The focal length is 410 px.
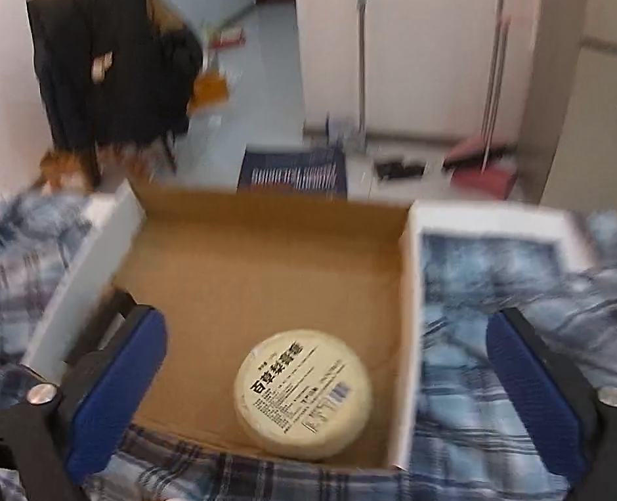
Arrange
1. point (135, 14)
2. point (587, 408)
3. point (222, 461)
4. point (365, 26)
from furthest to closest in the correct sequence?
point (365, 26), point (135, 14), point (222, 461), point (587, 408)

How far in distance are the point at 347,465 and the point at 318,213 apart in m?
0.18

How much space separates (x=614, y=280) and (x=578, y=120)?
3.208ft

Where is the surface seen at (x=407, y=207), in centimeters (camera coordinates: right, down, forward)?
(7.1, -3.0, 28.2)

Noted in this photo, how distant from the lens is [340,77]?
153.6cm

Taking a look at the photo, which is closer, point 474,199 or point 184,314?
point 184,314

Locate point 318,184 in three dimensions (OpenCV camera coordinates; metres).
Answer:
(0.037, -0.257, 1.554)

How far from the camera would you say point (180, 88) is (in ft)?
4.32

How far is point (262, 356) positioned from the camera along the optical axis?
20.9 centimetres

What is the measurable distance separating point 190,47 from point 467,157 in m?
1.08

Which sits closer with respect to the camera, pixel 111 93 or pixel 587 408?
pixel 587 408

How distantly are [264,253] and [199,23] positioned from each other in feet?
10.63

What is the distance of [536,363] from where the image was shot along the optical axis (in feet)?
0.26

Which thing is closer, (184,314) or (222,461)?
(222,461)

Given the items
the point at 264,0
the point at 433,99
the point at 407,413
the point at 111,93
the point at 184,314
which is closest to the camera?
the point at 407,413

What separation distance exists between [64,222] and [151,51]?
106.3 cm

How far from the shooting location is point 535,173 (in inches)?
49.06

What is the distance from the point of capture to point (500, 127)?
1.48 meters

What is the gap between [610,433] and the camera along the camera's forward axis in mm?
54

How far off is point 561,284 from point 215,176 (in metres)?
1.55

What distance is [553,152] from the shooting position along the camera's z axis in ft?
3.50

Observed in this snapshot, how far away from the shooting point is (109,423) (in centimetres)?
7.8

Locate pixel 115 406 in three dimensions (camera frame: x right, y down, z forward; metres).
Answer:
(-0.044, 0.037, 0.082)
